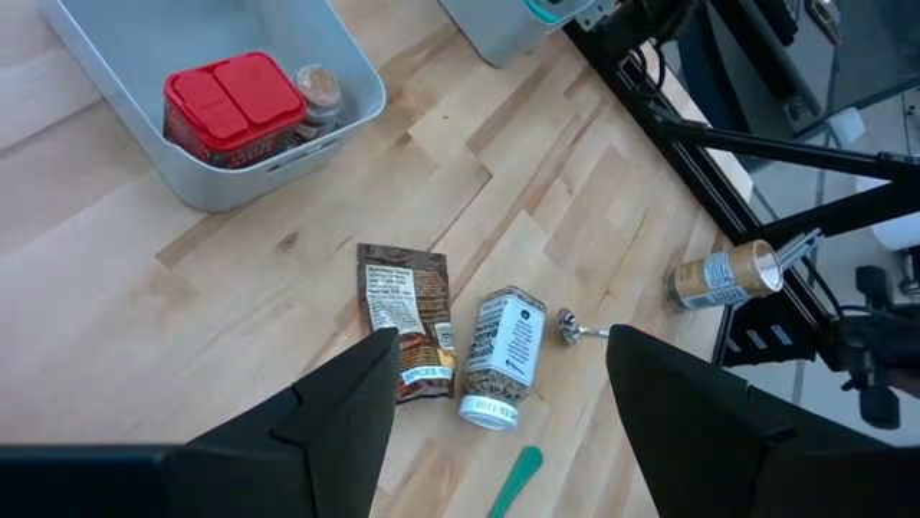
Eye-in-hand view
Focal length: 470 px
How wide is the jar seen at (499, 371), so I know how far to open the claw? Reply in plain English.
To fit around the jar seen at (499, 371), the fingers should spread 5.2 centimetres.
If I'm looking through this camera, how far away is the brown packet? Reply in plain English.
The distance between the camera and the brown packet comes out to 36.8 centimetres.
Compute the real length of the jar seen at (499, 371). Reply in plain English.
Based on the photo, the length of the jar seen at (499, 371) is estimated at 11.0 centimetres.
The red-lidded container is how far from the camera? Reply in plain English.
In camera coordinates, the red-lidded container has a depth of 25.2 centimetres.
